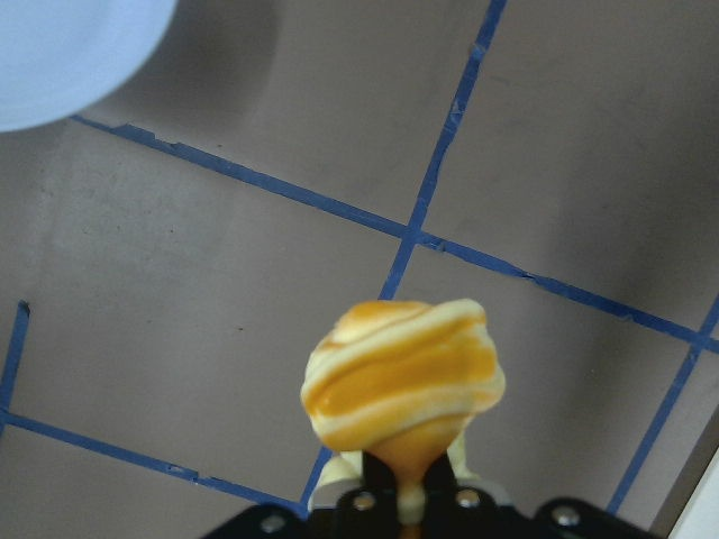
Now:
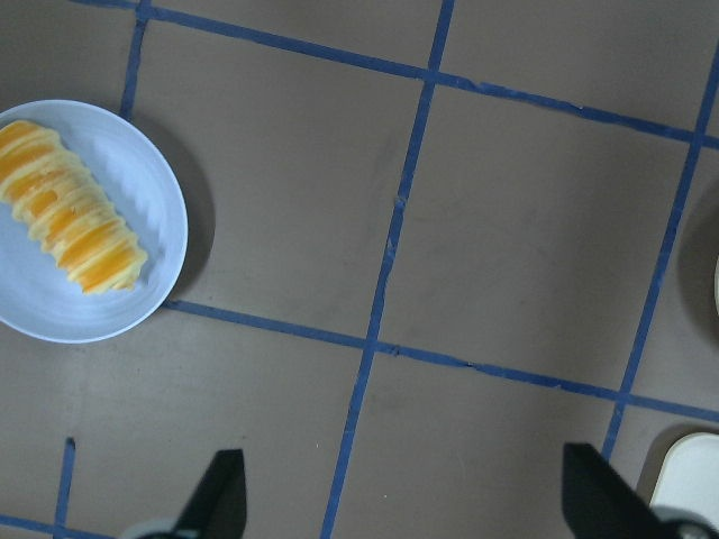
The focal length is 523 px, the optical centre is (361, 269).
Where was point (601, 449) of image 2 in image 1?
[663, 398]
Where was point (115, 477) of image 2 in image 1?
[75, 358]
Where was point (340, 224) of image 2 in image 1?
[398, 71]
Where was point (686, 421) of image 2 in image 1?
out of view
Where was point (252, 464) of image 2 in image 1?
[247, 364]
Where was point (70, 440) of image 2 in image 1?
[24, 305]
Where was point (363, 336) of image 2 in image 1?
[404, 222]
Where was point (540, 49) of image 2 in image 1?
out of view
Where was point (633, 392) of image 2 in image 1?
[713, 335]
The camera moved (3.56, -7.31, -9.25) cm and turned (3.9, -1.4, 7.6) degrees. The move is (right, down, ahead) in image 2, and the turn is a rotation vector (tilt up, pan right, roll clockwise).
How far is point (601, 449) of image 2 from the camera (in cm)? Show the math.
Match in image 1: (663, 398)
Lens distortion: small
Without the rotation = (663, 398) rotated by (-3.9, 1.4, -7.6) degrees = (703, 395)
Shift in x = 703 − 601 = 102 px
Pixels from centre = 703 − 361 = 342 px
Depth = (focal length × move right − pixels from centre × move ahead) ÷ shift = (523 × 3.56 − 342 × (-9.25)) ÷ 102 = (1861.88 − (-3163.5)) ÷ 102 = 5025.38 ÷ 102 = 49.3 cm
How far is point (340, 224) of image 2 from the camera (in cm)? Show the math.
Match in image 1: (398, 71)
Lens distortion: small
Without the rotation = (398, 71) rotated by (-3.9, 1.4, -7.6) degrees = (386, 107)
Shift in y = 107 − 224 = -117 px
Pixels from centre = 107 − 269 = -162 px
Depth = (focal length × move down − pixels from centre × move ahead) ÷ shift = (523 × (-7.31) − (-162) × (-9.25)) ÷ (-117) = (-3823.13 − 1498.5) ÷ (-117) = -5321.63 ÷ (-117) = 45.5 cm
